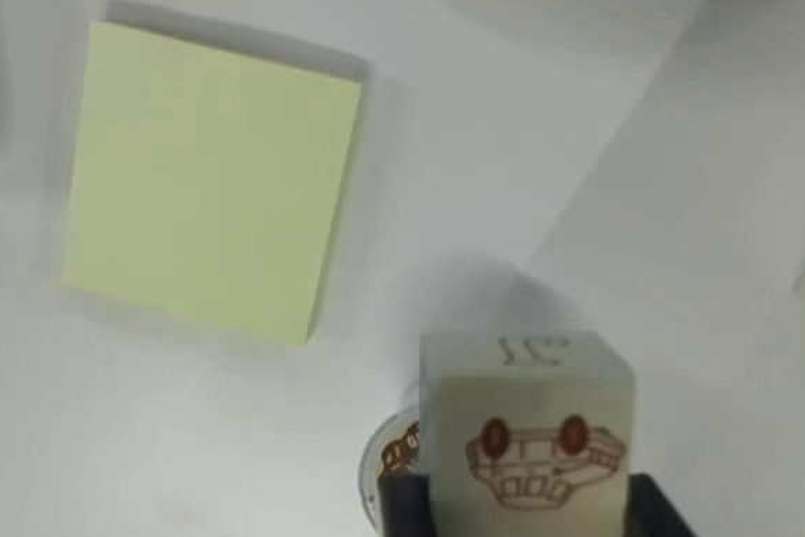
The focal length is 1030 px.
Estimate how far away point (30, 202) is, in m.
0.310
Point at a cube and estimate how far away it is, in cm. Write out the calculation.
Position in the image: (526, 402)
Endpoints: (421, 444), (628, 444)
Apparent span = 628 - 421 = 207 px
Real span ≈ 3.1 cm
Depth = focal length × real span / apparent span = 1030 × 3.1 / 207 = 15.4 cm
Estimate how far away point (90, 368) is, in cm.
32.6
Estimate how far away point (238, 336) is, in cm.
31.5
